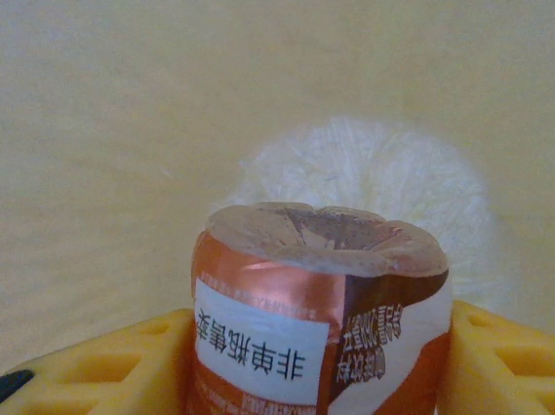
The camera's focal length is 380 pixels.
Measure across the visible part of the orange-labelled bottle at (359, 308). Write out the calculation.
Physical size ≈ 5.0 cm
Opposite edges: (194, 308), (451, 308)
Size in pixels = 451 − 194 = 257 px
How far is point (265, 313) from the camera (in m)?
0.062
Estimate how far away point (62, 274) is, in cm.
28.2
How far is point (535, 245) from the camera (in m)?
0.241
